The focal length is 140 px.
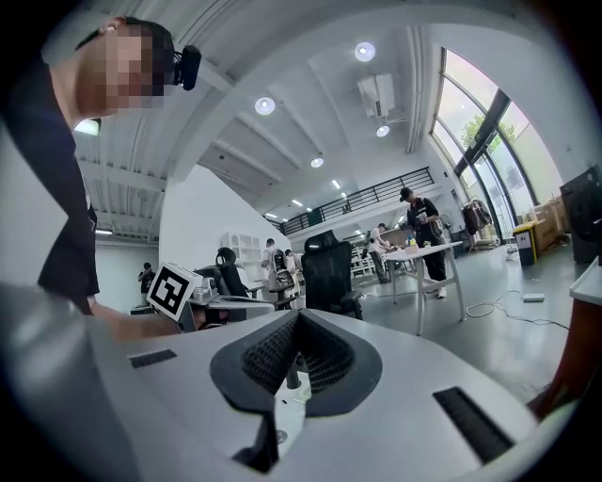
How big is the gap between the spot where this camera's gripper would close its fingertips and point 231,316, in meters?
0.128

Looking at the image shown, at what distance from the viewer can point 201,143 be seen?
1.234 metres

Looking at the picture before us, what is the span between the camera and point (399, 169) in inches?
203.55

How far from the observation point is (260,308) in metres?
0.194

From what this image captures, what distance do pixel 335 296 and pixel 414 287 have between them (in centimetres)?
226.7

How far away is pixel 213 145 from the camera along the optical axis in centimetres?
458.5

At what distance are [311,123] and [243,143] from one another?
3007mm

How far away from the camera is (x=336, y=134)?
17.859ft

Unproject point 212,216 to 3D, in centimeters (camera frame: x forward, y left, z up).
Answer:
(282.7, 194.9, 52.9)

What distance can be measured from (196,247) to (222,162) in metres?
5.264

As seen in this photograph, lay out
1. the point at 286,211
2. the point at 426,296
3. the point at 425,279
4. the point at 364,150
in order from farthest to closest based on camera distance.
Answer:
the point at 286,211
the point at 364,150
the point at 426,296
the point at 425,279

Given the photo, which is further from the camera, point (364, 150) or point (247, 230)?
point (364, 150)

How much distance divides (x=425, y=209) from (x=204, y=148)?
113.19 inches

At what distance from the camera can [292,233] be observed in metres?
7.522

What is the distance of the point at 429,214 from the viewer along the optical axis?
4.792 ft

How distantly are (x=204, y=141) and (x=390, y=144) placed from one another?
24.446 ft

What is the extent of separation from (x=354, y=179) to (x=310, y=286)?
653.9 cm

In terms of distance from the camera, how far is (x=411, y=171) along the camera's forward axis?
16.019 ft

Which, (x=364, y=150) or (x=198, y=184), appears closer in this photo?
(x=198, y=184)

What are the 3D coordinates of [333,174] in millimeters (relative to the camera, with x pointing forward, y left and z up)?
(6757, -1688, 3328)

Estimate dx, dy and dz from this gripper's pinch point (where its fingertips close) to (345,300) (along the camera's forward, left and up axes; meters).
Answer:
(0.618, -0.256, -0.281)

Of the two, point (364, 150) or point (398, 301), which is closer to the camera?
point (398, 301)

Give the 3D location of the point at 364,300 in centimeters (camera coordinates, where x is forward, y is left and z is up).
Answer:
(245.7, -122.6, -116.2)

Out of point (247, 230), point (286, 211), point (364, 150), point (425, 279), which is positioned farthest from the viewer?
point (286, 211)

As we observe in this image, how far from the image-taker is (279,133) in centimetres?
521.6

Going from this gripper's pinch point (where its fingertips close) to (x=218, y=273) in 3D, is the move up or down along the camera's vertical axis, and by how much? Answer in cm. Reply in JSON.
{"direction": "down", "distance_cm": 31.0}

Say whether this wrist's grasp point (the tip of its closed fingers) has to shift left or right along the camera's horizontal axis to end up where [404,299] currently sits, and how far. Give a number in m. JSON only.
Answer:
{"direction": "right", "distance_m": 1.676}
